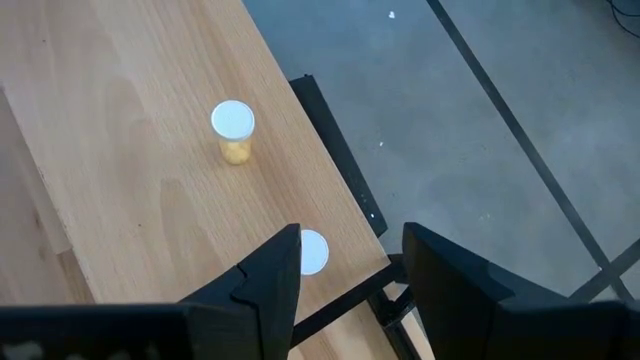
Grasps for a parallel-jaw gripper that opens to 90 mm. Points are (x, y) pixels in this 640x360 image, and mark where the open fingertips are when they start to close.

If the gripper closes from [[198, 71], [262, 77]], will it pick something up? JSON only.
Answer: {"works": false, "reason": "misses"}

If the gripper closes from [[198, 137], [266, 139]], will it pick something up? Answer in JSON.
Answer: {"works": true}

